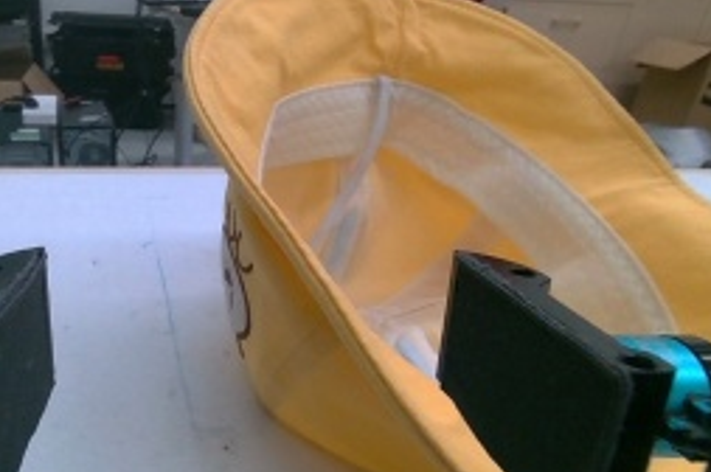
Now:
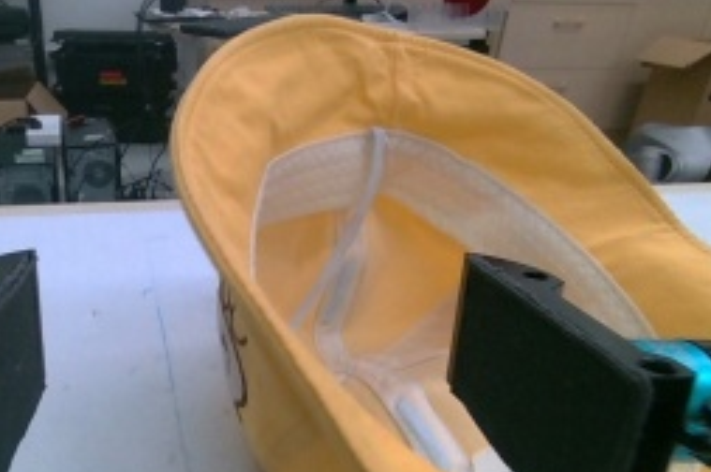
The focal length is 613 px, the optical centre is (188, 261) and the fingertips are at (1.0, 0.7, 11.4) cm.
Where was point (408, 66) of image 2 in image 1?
[416, 16]
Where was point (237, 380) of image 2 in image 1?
[240, 313]
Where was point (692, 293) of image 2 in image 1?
[690, 241]
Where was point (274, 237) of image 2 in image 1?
[278, 182]
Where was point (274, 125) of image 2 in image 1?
[283, 63]
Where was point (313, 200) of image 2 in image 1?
[318, 146]
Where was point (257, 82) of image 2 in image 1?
[268, 19]
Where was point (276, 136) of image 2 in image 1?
[285, 75]
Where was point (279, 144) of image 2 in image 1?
[288, 84]
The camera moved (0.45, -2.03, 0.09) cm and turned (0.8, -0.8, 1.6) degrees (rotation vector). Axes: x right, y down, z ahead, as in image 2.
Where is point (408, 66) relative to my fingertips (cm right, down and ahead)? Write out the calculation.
In image 1: (416, 16)
Lens distortion: small
With the camera's turn undone = (416, 16) rotated by (-0.8, 0.8, -1.6) degrees = (418, 18)
Parallax in y = 18 - 66 = -48 px
Pixels from centre = 18 - 261 = -243 px
Depth = (focal length * move down - pixels from centre * move ahead) / parallax = (613 * (-2.03) - (-243) * 0.09) / (-48) = (-1244.39 - (-21.87)) / (-48) = -1222.52 / (-48) = 25.5 cm
Right of the camera = (x - centre x) * depth / focal length = (408 - 188) * 25.5 / 613 = 9.2 cm
Down from the camera = (y - centre y) * depth / focal length = (66 - 261) * 25.5 / 613 = -8.1 cm
Offset = (right, down, depth) - fingertips = (9.2, -8.1, 25.5) - (1.0, 0.7, 11.4) = (8.2, -8.8, 14.1) cm
Would closing now pinch that exact spot? no
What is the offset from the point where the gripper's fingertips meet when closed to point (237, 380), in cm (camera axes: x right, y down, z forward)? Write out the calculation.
In image 1: (240, 313)
Lens distortion: small
With the camera's turn undone = (240, 313) rotated by (-0.8, 0.8, -1.6) degrees = (250, 320)
Parallax in y = 320 - 380 = -60 px
Pixels from centre = 320 - 261 = 59 px
Depth = (focal length * move down - pixels from centre * move ahead) / parallax = (613 * (-2.03) - 59 * 0.09) / (-60) = (-1244.39 - 5.31) / (-60) = -1249.7 / (-60) = 20.8 cm
Right of the camera = (x - centre x) * depth / focal length = (237 - 188) * 20.8 / 613 = 1.7 cm
Down from the camera = (y - centre y) * depth / focal length = (380 - 261) * 20.8 / 613 = 4.0 cm
Offset = (right, down, depth) - fingertips = (1.7, 4.0, 20.8) - (1.0, 0.7, 11.4) = (0.7, 3.3, 9.4) cm
Would closing now pinch that exact spot? no
